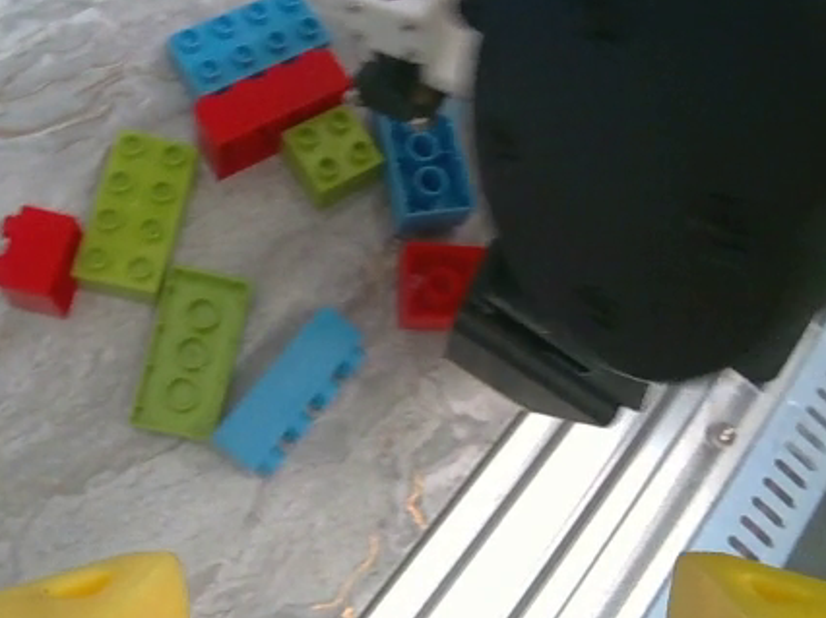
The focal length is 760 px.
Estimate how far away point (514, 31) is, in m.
0.096
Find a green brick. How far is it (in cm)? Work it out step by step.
Position in the image: (202, 307)
Edge pixels: (172, 435), (211, 273)
Span in the image = √((211 − 172)² + (435 − 273)²) = 167 px
Physical span ≈ 6.4 cm
Depth = focal length × physical span / span in the image = 760 × 6.4 / 167 = 29.1 cm
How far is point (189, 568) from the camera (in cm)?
27.7
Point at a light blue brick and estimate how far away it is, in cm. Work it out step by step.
Position in the image: (305, 376)
Edge pixels: (237, 461), (349, 324)
Span in the image = √((349 − 237)² + (461 − 324)²) = 177 px
Physical span ≈ 6.3 cm
Depth = focal length × physical span / span in the image = 760 × 6.3 / 177 = 27.1 cm
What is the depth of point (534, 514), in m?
0.311
